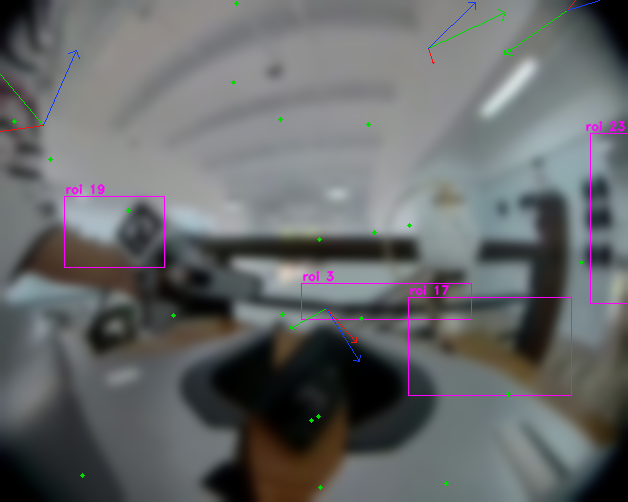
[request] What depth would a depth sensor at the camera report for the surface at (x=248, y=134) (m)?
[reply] 3.30 m
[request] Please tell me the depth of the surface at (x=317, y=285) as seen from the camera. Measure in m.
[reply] 2.11 m
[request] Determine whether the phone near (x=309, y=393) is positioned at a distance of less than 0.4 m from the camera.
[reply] yes
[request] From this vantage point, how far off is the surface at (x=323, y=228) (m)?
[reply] 7.20 m
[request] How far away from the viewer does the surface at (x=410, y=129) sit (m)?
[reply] 1.97 m
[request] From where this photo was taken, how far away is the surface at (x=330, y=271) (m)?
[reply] 2.10 m
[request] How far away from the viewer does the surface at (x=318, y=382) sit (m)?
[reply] 0.20 m
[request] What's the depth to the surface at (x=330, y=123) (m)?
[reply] 3.08 m
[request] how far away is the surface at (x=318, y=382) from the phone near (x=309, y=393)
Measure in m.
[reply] 0.02 m
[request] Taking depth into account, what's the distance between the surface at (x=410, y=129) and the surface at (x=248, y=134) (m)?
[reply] 3.55 m
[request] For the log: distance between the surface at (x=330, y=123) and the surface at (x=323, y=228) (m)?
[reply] 4.51 m
